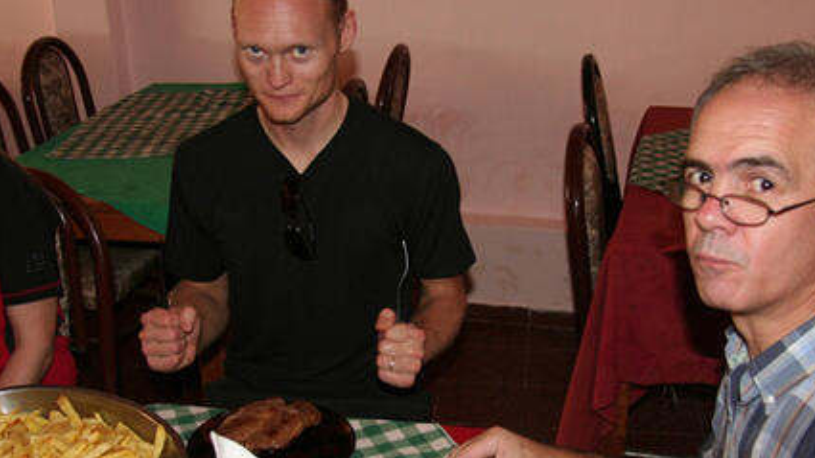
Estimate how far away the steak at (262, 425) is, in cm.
174.5
